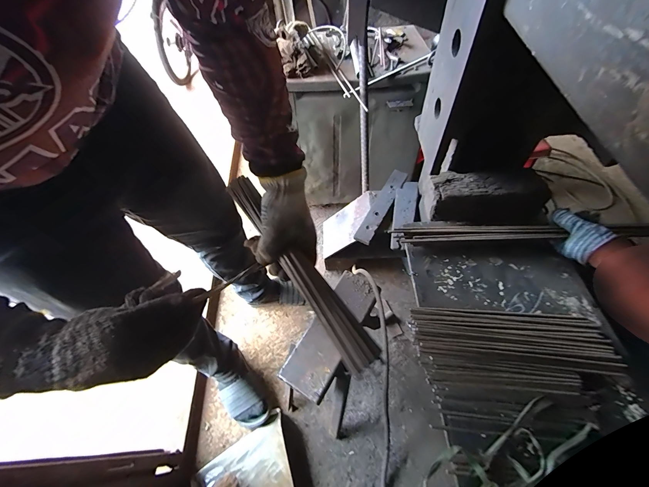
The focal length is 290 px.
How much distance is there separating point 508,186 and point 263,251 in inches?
20.45

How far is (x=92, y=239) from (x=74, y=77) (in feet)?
1.137

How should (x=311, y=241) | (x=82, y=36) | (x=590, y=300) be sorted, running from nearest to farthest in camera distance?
(x=82, y=36) < (x=311, y=241) < (x=590, y=300)

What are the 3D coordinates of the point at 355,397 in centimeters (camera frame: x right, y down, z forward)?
(8.8, 43.6, 82.5)

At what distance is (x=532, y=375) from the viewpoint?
0.462m

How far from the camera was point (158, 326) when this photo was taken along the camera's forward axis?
0.941ft

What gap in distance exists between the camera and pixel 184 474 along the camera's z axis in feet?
2.378

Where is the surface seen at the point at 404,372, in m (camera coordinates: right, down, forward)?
(0.232, 0.377, 0.850)

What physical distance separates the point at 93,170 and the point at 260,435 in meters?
0.729

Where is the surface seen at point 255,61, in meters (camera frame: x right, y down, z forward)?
(-0.076, -0.200, 0.320)

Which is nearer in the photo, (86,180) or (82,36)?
(82,36)

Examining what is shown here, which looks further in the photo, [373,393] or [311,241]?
[373,393]

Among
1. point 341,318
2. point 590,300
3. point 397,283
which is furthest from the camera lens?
point 397,283

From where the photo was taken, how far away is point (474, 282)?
56.5 centimetres

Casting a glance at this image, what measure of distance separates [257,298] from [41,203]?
0.567 m

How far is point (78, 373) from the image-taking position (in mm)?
256

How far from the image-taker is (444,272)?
574mm

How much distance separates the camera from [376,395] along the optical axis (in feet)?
2.680

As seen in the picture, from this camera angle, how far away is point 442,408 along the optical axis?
1.490 feet

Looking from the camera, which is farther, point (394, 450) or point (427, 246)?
point (394, 450)

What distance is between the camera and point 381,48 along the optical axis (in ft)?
2.714

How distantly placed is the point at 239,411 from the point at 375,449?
0.364m

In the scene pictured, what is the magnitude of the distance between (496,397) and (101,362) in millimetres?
521
